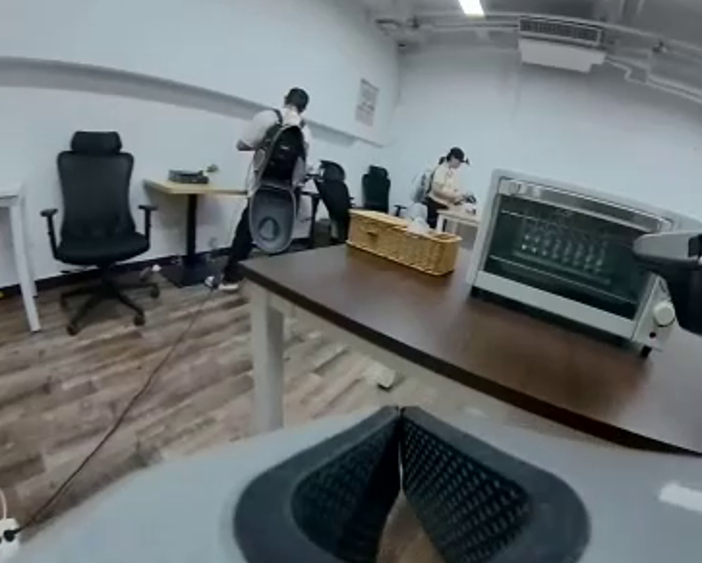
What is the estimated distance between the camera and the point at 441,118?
355.1 cm

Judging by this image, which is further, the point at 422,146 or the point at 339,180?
the point at 422,146

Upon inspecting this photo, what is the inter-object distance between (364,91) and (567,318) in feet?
12.462

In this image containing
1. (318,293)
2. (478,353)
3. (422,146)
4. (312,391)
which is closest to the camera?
(478,353)

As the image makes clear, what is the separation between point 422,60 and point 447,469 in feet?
15.798

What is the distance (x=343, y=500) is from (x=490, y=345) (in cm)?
38.2

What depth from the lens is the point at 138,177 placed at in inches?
73.44

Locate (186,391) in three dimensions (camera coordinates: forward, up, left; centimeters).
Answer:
(117.0, -47.4, 71.6)

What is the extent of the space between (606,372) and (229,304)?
78.51 inches

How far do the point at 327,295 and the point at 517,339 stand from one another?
32.4 cm

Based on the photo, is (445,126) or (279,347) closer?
(279,347)

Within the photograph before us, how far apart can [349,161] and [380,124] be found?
0.794 meters

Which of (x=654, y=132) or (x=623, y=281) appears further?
(x=654, y=132)

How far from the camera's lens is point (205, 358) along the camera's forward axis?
1.393 meters

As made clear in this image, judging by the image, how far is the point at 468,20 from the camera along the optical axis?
248.3cm

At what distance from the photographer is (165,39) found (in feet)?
5.033

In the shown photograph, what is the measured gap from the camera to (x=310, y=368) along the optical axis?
144.8 cm

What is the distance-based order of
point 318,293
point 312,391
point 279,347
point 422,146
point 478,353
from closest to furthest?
point 478,353
point 318,293
point 279,347
point 312,391
point 422,146

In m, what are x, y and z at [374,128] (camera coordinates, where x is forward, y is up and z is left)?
(3.743, 2.119, -0.280)

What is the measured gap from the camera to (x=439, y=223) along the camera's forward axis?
311.2cm

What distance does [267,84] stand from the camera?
2.332 m

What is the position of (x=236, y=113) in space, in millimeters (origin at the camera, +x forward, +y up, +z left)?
(2264, 1428, 1017)

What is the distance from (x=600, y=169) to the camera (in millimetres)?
2534
